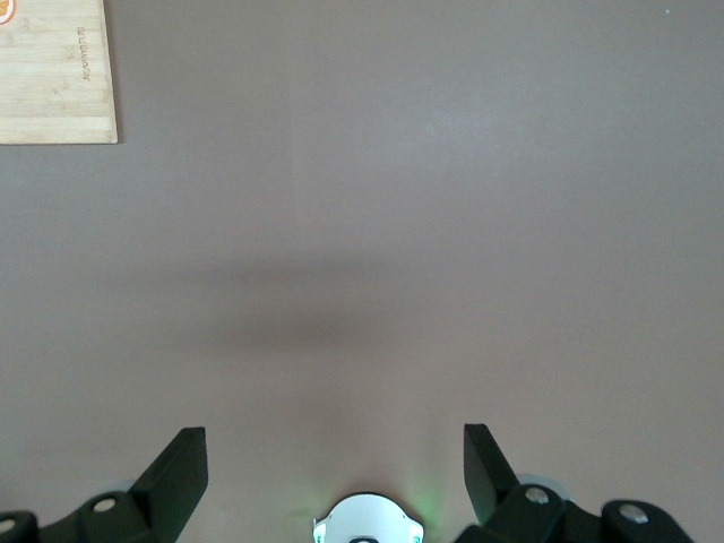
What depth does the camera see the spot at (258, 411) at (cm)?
72.1 cm.
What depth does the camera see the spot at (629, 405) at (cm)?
68.6 cm.
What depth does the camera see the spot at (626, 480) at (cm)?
71.3 cm.
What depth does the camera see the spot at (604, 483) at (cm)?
71.6 cm.
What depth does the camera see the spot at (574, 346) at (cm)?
67.2 cm.
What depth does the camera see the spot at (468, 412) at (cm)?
70.3 cm.
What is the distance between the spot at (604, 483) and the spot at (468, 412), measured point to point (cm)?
26.0 cm.
